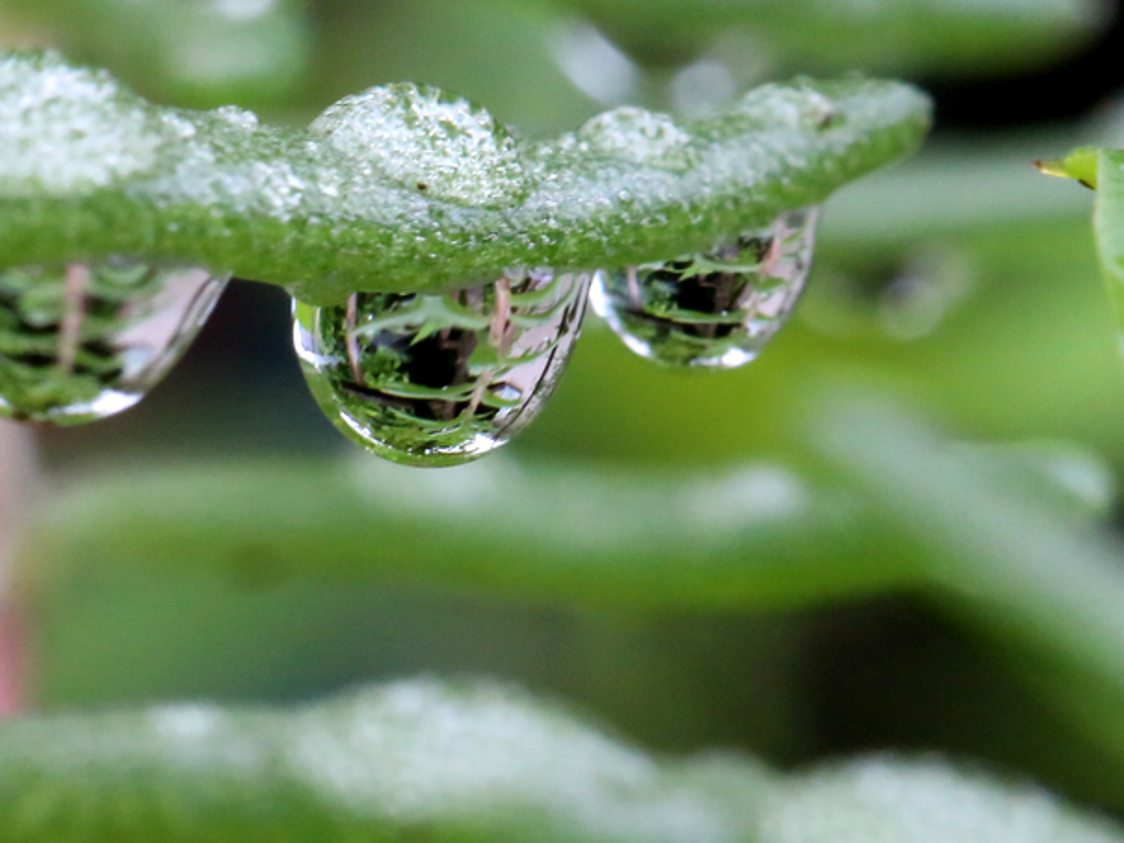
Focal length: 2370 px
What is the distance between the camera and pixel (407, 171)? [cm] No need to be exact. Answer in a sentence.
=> The range from the camera to pixel (407, 171) is 3 centimetres.
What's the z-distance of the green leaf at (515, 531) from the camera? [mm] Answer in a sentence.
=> From where the picture was taken, the green leaf at (515, 531) is about 40 millimetres away.
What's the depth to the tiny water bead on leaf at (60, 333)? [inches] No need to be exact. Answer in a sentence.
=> The tiny water bead on leaf at (60, 333) lies at roughly 1 inch from the camera.
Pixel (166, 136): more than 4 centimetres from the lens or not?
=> no
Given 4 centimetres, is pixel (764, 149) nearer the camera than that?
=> yes
